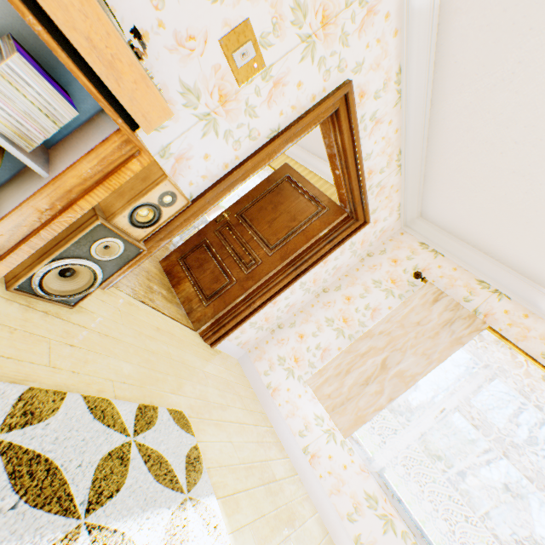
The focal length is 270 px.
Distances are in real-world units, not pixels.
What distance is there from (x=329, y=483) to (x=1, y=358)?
294 centimetres

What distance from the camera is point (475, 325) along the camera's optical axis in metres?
2.86

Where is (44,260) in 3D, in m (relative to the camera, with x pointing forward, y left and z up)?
(1.34, 1.12, 0.06)

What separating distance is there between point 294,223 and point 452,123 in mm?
1786

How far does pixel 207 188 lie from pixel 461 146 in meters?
2.36

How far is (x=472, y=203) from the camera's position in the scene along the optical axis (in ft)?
9.40

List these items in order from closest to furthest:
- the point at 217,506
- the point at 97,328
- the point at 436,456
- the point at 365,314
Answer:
the point at 217,506, the point at 97,328, the point at 365,314, the point at 436,456

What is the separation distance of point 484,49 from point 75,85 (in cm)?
254

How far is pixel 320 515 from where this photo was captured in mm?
2639

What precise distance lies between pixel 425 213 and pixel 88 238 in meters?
3.75

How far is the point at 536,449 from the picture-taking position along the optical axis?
47.3 metres

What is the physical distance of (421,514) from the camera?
51.8m

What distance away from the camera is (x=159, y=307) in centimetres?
274

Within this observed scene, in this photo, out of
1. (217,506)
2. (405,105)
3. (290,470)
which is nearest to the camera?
(217,506)

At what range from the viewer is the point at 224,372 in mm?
3051

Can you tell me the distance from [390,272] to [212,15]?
318 cm

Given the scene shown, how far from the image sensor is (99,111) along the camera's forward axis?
125 cm

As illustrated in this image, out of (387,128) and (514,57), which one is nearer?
(514,57)

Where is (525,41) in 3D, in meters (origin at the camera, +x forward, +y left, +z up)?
(1.69, -1.57, 1.43)

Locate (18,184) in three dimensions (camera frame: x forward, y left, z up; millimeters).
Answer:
(1155, 1078, 374)

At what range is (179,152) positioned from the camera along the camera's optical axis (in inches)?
69.5

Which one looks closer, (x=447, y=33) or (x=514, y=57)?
(x=514, y=57)

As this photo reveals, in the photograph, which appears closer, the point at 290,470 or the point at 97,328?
the point at 97,328
